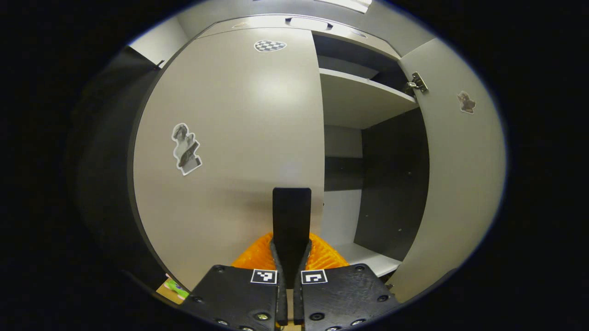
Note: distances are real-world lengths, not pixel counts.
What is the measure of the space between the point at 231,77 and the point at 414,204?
0.404 metres

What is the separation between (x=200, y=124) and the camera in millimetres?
129

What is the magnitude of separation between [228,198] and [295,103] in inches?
5.25

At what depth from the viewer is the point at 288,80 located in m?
0.147

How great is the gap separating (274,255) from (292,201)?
52 millimetres

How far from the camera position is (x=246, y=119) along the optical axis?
0.138m

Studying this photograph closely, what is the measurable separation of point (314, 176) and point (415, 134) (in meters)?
0.256

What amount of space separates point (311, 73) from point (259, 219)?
205 mm

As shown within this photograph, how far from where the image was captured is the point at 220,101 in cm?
13.2

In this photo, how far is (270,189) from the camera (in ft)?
0.465

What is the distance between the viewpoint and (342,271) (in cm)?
6.1

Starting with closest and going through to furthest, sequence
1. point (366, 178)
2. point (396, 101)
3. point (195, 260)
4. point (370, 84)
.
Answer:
point (195, 260) → point (370, 84) → point (396, 101) → point (366, 178)

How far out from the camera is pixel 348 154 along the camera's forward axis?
430 mm

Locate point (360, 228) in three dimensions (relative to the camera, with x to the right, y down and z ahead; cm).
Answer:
(22.7, 23.0, 42.2)

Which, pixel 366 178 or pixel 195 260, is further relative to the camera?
pixel 366 178

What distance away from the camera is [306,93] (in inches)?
5.86

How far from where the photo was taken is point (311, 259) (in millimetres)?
85

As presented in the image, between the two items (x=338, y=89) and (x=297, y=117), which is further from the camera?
(x=338, y=89)

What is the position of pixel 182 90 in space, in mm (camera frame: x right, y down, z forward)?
(-143, -114, 122)

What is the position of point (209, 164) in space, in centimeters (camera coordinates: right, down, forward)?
(-8.5, -0.4, 13.1)

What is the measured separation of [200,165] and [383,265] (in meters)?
0.437

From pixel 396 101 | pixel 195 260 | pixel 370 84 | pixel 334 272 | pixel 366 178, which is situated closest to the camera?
pixel 334 272

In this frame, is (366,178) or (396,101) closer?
(396,101)
